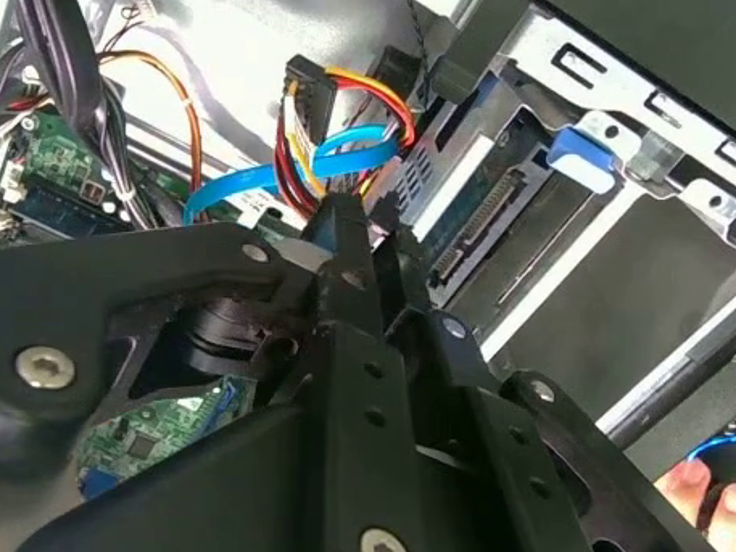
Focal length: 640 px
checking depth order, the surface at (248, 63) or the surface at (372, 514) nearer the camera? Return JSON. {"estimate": "surface at (372, 514)"}
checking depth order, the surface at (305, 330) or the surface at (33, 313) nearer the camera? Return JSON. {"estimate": "surface at (33, 313)"}
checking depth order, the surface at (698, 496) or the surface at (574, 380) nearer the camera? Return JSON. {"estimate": "surface at (574, 380)"}
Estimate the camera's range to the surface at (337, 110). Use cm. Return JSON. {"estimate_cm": 30.8}
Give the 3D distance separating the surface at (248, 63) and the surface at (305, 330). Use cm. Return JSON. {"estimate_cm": 21.8}
